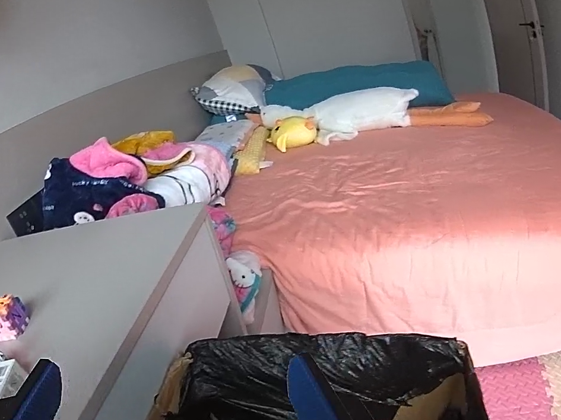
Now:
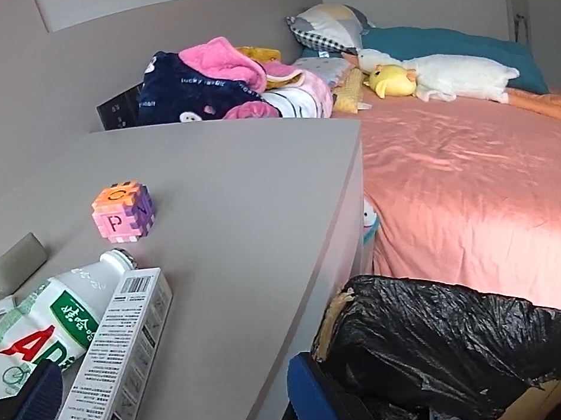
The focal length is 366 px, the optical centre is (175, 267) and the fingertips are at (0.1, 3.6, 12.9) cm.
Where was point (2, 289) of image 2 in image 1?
out of view
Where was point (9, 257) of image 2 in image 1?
out of view
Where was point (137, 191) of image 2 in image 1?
[10, 302]
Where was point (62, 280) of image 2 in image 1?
out of view
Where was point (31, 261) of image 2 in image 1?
out of view
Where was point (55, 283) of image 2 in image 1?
out of view
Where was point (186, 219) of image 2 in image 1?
[49, 318]
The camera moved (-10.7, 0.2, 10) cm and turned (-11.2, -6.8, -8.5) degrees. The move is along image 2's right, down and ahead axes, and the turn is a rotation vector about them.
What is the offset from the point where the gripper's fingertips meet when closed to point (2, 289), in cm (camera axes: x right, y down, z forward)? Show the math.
Match in image 1: out of view, so can't triangulate
Depth by eye ≈ 29.6 cm
Right of the camera ≈ -15.3 cm
Down from the camera ≈ 1.9 cm
From the fingertips = (right, down, depth) - fingertips = (-15.3, 1.9, 29.6) - (0.1, 3.6, 12.9) = (-15.4, -1.7, 16.7) cm
Is that point where the fingertips would close? no
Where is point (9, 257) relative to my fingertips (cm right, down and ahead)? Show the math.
Match in image 1: out of view, so can't triangulate
Depth by eye ≈ 29.8 cm
Right of the camera ≈ -14.6 cm
Down from the camera ≈ -0.9 cm
From the fingertips = (right, down, depth) - fingertips = (-14.6, -0.9, 29.8) - (0.1, 3.6, 12.9) = (-14.7, -4.5, 16.9) cm
Is that point where the fingertips would close? no
